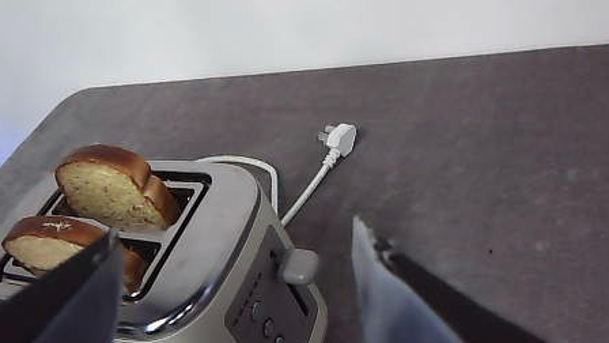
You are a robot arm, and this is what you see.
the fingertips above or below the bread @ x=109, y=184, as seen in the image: below
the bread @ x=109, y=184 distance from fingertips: 36.7 cm
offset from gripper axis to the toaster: left: 1.3 cm, down: 19.4 cm
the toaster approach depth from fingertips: 21.1 cm
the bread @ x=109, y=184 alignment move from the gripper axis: left: 10.4 cm, down: 14.4 cm
